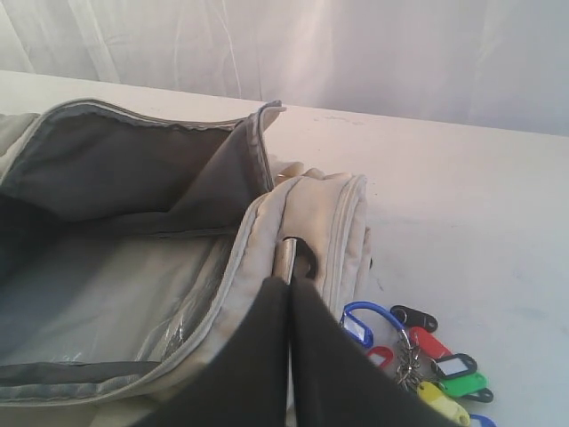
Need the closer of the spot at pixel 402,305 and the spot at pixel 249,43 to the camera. The spot at pixel 402,305
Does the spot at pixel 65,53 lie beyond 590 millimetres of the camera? Yep
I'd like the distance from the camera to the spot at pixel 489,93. 743 millimetres
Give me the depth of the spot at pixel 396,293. 481 millimetres
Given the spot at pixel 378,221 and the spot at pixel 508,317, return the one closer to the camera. The spot at pixel 508,317
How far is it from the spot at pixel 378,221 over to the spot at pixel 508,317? 180 millimetres
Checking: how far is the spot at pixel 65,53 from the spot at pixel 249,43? 481 millimetres
